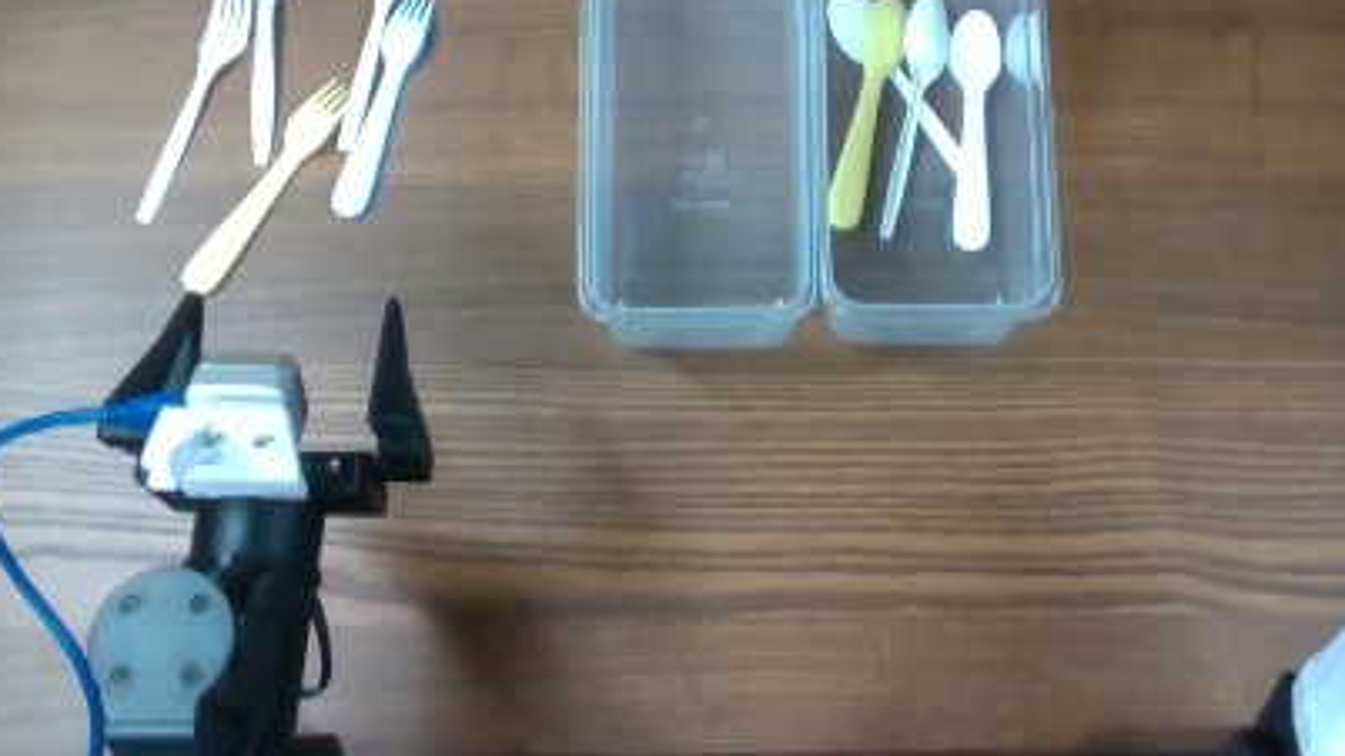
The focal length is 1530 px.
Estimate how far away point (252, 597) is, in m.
0.667
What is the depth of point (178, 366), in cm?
74.6
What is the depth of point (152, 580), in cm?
59.8
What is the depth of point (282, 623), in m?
0.671
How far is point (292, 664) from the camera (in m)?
0.672
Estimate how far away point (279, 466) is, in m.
0.691
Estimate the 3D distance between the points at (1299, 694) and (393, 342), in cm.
45.1
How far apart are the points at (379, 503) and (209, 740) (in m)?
0.157
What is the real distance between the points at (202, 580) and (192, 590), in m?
0.005
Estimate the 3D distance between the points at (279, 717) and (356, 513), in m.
0.106
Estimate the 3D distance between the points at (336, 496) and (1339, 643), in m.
0.459
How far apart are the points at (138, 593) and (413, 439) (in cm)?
14.8
